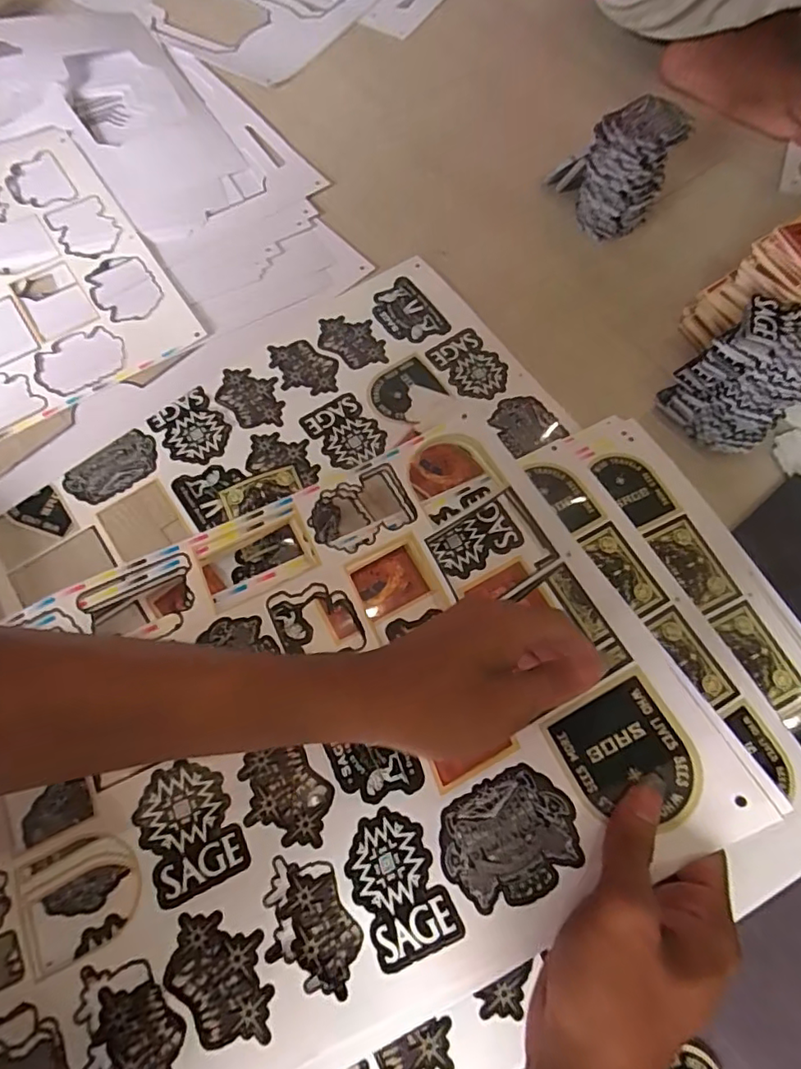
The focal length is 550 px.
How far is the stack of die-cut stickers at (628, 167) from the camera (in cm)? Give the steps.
Edge pixels: (682, 108), (578, 224)
True size ≈ 15.6 cm
Size in pixels = √((682 - 578)² + (224 - 108)²) = 156 px
Depth = focal length × true size / size in pixels = 550 × 15.6 / 156 = 55.0 cm
